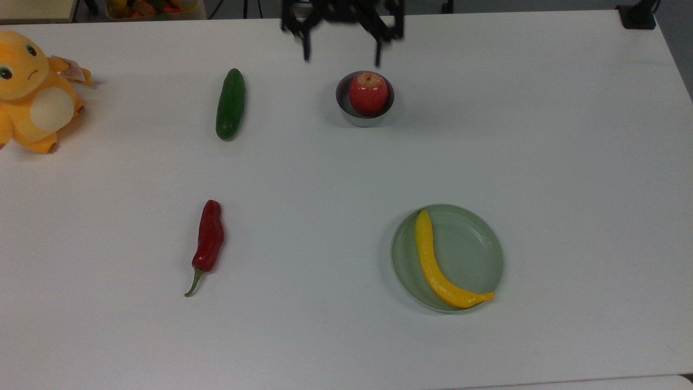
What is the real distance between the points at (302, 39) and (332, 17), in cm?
5.3
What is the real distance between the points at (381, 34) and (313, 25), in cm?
8.4
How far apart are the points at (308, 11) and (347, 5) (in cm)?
6.4
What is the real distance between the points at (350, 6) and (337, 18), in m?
0.030
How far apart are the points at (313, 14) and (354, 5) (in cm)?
5.2
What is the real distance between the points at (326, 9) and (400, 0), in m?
0.085
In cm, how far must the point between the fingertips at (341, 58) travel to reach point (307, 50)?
4.6
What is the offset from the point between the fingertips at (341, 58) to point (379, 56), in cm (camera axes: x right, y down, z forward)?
4.9, 0.2, -1.8
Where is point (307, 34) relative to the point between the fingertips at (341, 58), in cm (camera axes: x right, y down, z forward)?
-4.3, -2.2, -3.0
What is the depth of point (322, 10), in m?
0.561
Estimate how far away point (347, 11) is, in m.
0.568
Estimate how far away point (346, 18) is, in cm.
57.5
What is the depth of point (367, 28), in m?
0.577
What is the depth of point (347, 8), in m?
0.556
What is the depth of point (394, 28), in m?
0.578
